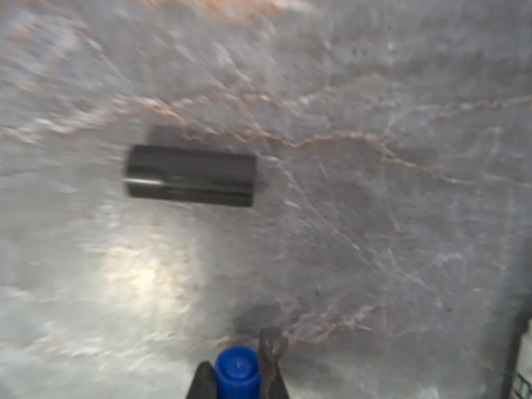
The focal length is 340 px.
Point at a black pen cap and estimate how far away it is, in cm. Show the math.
Pixel: (189, 174)
Endpoints: (125, 170), (255, 181)
Size in the image = √((255 − 125)² + (181 − 170)²) = 130 px
Actual size ≈ 3.3 cm
Depth = focal length × actual size / size in the image = 340 × 3.3 / 130 = 8.6 cm
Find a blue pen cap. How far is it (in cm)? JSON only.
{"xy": [236, 393], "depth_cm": 8.2}
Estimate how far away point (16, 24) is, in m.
0.096
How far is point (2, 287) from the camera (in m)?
0.112
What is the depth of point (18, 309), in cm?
11.3
